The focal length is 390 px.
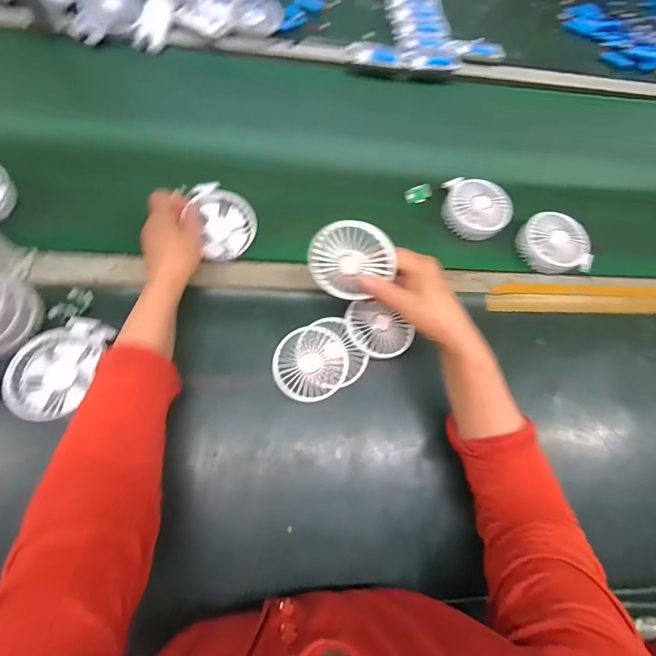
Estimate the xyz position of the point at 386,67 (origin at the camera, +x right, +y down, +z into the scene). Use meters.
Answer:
(0.104, -0.455, 0.657)

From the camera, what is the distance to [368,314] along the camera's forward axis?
1.630 feet

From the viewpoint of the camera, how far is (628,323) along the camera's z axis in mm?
544

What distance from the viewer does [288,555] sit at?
431 millimetres

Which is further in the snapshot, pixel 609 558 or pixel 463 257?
pixel 463 257

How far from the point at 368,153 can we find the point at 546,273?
373 mm

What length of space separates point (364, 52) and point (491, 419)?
2.063 feet

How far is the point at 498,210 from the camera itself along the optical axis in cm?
55.4

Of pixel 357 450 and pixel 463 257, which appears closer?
pixel 357 450

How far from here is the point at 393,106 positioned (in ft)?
2.219

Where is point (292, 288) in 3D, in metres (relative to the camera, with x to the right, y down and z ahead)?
(-0.049, -0.056, 0.542)

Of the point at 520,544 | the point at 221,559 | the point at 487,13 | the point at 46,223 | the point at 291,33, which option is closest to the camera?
the point at 520,544

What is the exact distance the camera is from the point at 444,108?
0.657 m

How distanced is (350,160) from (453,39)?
0.919 feet

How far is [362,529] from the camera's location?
0.444 metres

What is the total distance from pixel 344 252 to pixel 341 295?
5.6 cm

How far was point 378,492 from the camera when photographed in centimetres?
45.6

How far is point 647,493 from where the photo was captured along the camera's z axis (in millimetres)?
484

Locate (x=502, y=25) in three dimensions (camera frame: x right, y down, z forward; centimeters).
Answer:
(34.3, -59.4, 73.3)

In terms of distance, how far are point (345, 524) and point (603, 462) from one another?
327mm

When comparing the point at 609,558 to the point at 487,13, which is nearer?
the point at 609,558

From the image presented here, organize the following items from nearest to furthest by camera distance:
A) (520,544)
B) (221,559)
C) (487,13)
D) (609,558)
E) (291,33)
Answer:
(520,544) → (221,559) → (609,558) → (291,33) → (487,13)

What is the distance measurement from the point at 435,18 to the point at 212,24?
0.405 metres
